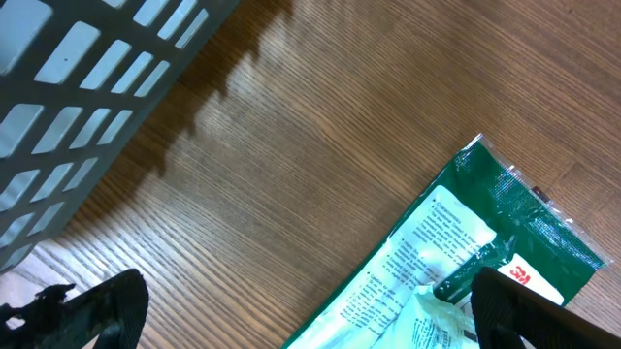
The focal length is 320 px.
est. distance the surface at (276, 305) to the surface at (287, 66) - 182 millimeters
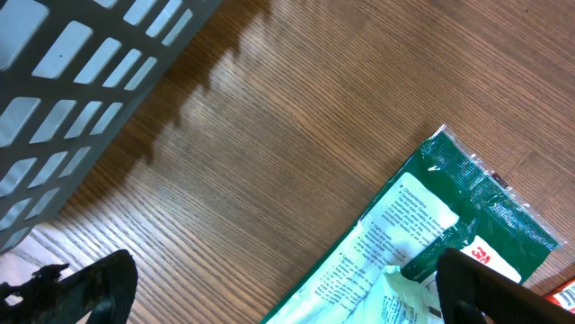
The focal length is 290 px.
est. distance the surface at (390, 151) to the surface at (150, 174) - 196 millimeters
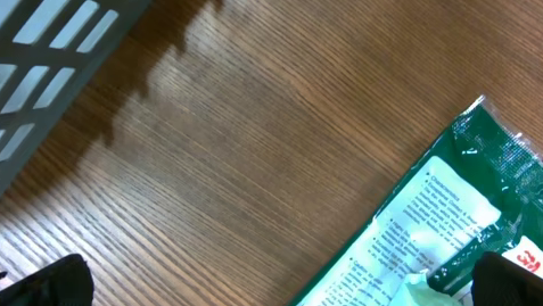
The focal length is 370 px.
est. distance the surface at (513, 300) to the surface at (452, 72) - 179 millimeters
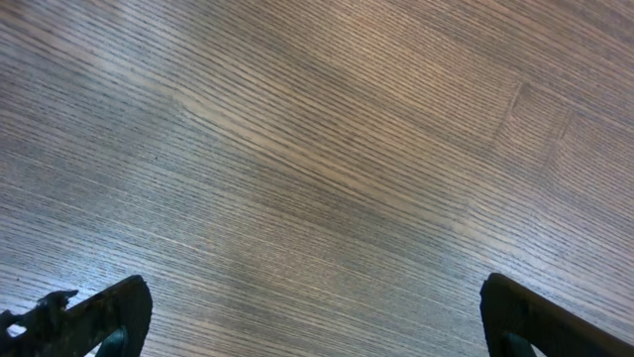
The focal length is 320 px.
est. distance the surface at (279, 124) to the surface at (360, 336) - 122 millimeters
